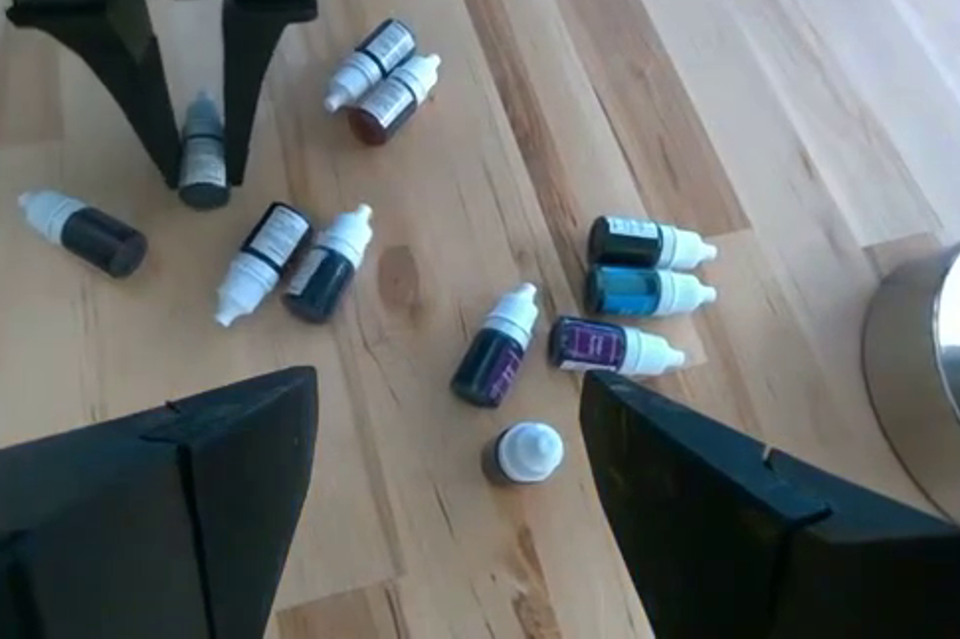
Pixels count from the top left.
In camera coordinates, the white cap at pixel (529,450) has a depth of 0.194 m.
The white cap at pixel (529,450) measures 0.020 m across.
